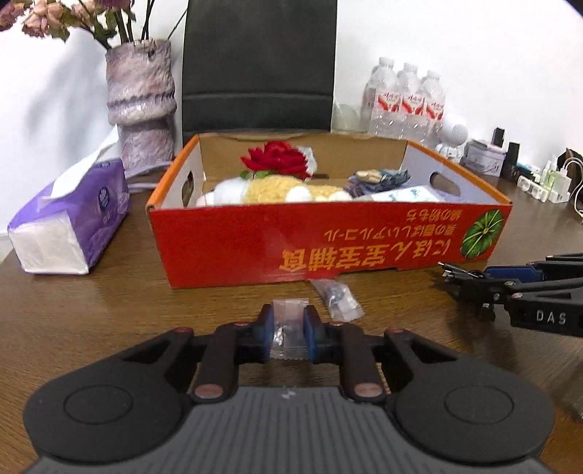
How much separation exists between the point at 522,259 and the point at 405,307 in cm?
22.1

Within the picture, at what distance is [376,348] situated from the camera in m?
0.092

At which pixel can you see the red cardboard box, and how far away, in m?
[328, 241], 0.192 m

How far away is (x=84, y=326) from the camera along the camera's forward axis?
0.513ft

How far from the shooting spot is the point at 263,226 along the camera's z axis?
0.176 m

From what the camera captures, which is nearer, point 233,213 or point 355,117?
point 233,213

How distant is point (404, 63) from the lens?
46.1 centimetres

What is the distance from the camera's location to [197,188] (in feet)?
1.042

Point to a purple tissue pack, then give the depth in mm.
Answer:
[73, 222], 175 mm

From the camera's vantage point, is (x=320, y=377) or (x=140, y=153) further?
(x=140, y=153)

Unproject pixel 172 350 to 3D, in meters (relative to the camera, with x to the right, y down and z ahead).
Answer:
(-0.038, 0.034, 0.077)

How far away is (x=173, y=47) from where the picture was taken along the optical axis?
392 millimetres

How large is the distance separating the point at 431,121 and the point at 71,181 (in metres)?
0.655

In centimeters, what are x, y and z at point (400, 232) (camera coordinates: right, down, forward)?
(8.6, -0.9, 19.9)

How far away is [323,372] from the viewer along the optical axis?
149mm

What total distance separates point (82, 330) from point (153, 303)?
0.065 meters

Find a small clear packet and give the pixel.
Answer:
(288, 310)

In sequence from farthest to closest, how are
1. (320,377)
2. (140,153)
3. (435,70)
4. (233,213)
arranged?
(435,70), (140,153), (233,213), (320,377)

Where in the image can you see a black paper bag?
[259,66]

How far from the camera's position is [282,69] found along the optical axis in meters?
0.381

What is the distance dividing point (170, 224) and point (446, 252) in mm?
232
